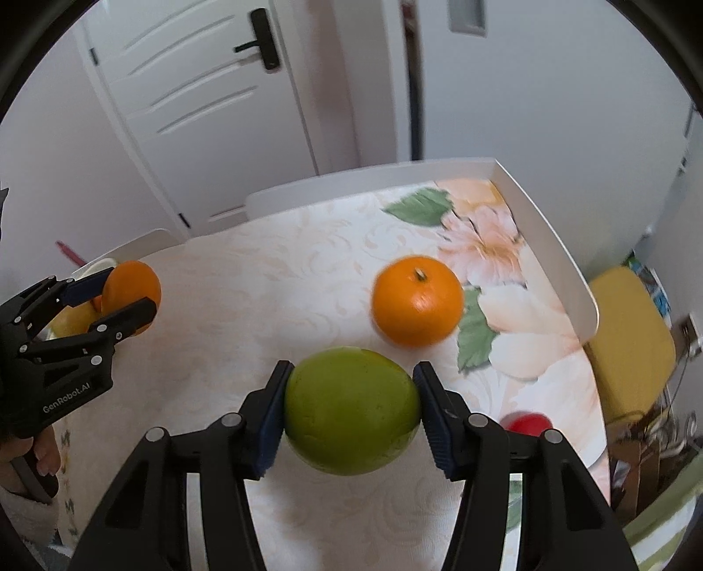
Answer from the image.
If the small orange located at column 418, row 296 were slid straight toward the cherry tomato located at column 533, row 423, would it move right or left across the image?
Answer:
Right.
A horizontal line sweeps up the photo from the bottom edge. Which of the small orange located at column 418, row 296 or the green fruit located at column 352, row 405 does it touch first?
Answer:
The green fruit.
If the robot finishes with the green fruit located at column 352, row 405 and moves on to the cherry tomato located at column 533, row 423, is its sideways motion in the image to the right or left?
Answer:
Right.
